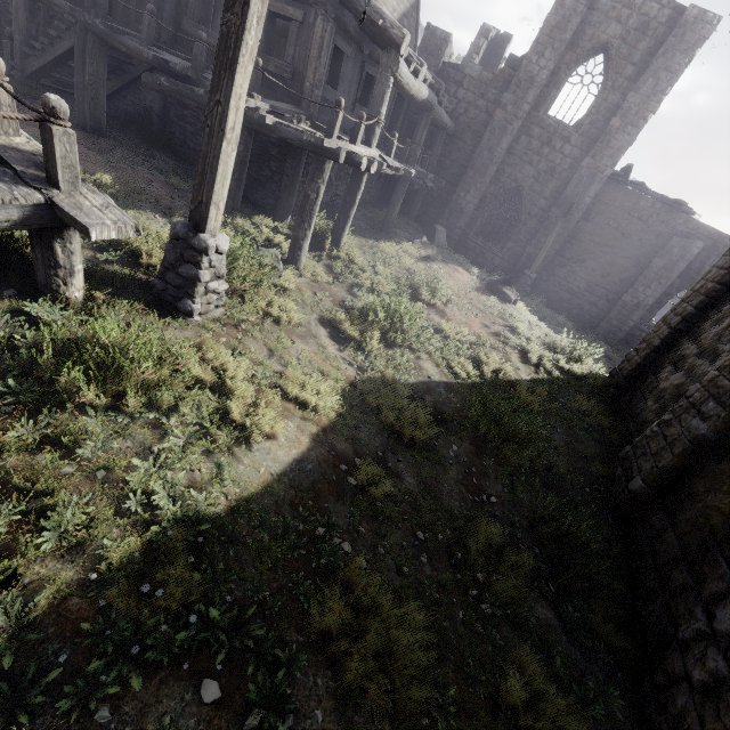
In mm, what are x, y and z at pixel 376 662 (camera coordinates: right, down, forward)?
(96, 2390, 2936)

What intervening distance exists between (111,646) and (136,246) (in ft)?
17.6

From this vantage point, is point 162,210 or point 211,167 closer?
point 211,167

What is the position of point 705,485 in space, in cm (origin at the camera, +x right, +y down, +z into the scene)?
(505, 178, 541)

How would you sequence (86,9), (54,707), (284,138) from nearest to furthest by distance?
(54,707), (284,138), (86,9)

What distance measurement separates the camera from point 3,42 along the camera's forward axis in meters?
10.0

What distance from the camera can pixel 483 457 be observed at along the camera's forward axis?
6.54 m

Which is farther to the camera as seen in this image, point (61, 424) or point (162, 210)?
point (162, 210)

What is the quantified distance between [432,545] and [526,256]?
18373 mm

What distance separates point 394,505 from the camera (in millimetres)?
4578

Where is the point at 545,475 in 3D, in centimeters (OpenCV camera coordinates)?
(340, 207, 686)

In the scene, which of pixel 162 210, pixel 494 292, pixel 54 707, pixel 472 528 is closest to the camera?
pixel 54 707

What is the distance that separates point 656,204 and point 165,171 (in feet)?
66.3

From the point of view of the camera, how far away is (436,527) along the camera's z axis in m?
4.54

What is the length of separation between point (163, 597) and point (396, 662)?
1836 mm

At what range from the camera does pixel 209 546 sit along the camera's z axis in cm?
294

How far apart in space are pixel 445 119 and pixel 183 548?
18032mm

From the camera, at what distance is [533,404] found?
27.8 feet

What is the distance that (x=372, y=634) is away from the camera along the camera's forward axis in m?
2.88

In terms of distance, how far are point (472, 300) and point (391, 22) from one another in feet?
25.2

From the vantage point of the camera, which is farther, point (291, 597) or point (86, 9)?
point (86, 9)

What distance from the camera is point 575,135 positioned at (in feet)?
55.2

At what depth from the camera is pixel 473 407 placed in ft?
23.3
